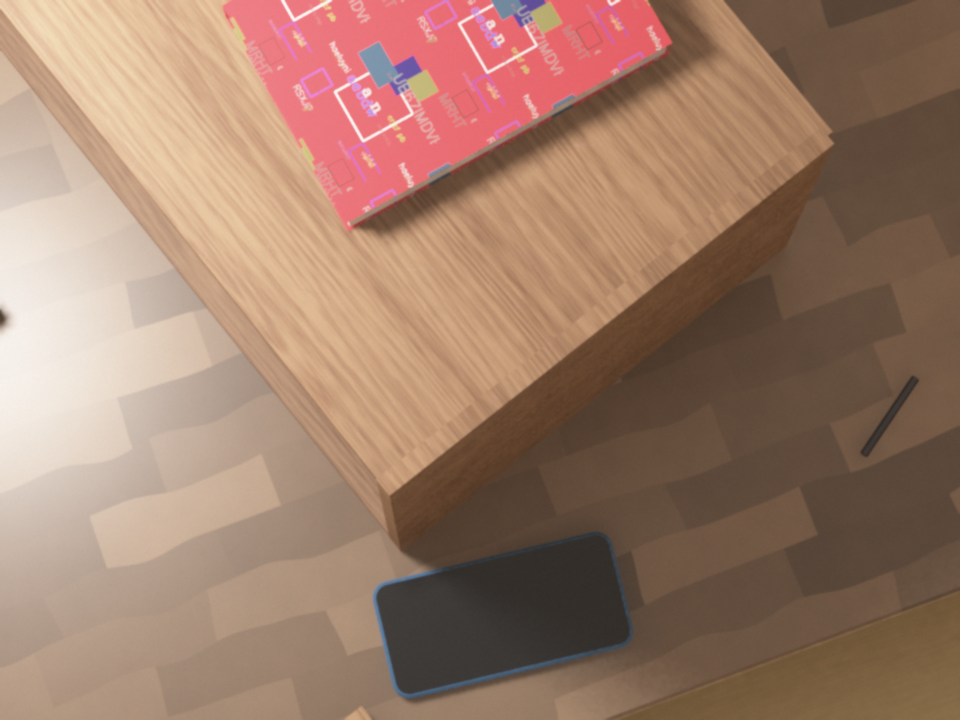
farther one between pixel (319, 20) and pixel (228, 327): pixel (228, 327)
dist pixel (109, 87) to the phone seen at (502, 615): 0.43 m
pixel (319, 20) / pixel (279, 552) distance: 0.40 m
